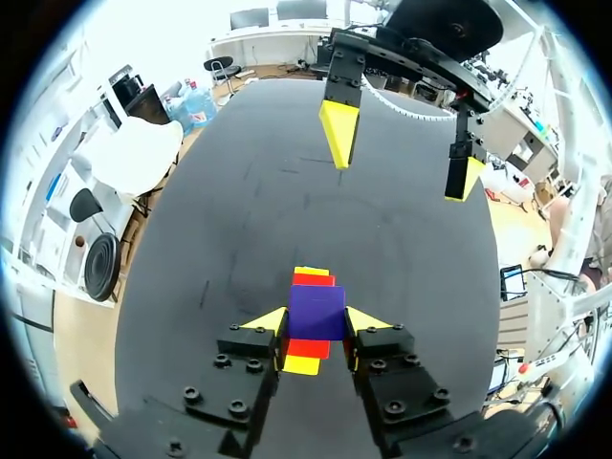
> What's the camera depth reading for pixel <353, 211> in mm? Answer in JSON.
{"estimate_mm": 304}
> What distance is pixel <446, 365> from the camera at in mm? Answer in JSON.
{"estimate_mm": 204}
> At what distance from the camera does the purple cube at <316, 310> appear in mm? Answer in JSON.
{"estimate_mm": 109}
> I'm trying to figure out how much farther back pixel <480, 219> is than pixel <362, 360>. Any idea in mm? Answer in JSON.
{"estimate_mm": 246}
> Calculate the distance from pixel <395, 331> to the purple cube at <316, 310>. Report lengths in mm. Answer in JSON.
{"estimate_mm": 49}
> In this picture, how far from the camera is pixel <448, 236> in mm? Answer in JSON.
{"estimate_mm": 291}
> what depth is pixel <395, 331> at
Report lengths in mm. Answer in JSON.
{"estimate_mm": 74}
